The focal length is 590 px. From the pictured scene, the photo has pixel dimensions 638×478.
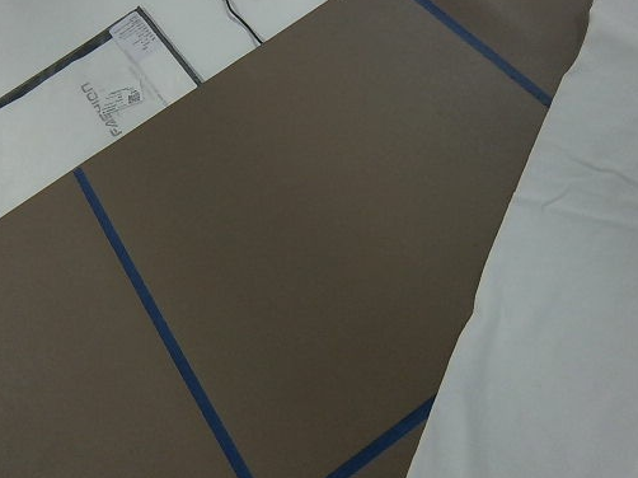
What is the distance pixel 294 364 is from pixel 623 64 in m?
0.40

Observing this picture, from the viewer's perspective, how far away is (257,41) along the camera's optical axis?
78.3 centimetres

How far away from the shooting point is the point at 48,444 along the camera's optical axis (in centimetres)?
49.3

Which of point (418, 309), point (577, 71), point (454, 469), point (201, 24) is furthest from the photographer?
point (201, 24)

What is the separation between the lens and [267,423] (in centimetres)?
46.8

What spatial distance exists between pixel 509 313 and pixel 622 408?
9.9 cm

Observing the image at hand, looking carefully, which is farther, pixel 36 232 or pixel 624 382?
pixel 36 232

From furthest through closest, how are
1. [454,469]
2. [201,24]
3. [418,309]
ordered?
[201,24]
[418,309]
[454,469]

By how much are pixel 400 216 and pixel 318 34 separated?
238 mm

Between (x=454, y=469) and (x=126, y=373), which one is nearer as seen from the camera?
(x=454, y=469)

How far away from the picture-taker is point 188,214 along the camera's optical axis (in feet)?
1.85

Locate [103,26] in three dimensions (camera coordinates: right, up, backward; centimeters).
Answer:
(-31.3, 31.0, -84.0)

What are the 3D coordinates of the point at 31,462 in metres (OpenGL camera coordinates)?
(-0.240, -0.186, -0.489)

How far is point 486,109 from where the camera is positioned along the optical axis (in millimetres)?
553

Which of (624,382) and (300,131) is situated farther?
(300,131)

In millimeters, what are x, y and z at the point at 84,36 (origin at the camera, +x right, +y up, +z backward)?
(-340, 294, -838)

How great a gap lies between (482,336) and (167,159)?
347 millimetres

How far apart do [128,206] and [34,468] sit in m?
0.24

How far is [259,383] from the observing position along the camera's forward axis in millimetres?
483

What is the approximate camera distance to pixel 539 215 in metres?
0.50

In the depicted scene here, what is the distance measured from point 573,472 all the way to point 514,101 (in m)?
0.32

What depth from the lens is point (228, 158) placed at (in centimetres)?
58.3

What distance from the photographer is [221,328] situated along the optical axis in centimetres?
50.9
